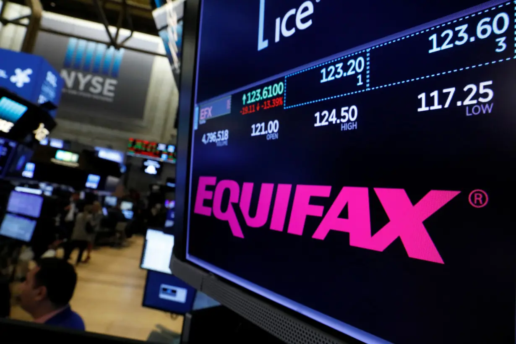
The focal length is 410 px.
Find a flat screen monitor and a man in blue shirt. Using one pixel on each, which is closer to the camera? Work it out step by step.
Flat screen monitor: at (168, 293), depth ~ 336.1 cm
Man in blue shirt: at (51, 294), depth ~ 280.0 cm
Comparison: 280.0 < 336.1
Closer: man in blue shirt
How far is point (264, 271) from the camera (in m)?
1.744
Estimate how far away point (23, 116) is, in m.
4.616
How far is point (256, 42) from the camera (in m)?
1.922
